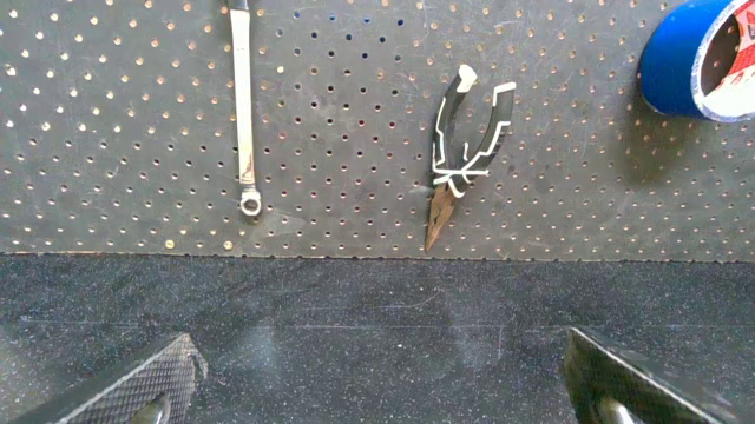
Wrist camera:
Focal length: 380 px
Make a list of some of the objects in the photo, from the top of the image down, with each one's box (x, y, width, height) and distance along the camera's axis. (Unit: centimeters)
1. blue tape roll: [639, 0, 116, 122], 28.7 cm
2. silver metal wrench: [229, 0, 33, 217], 34.3 cm
3. black and white pliers: [425, 65, 91, 187], 33.0 cm

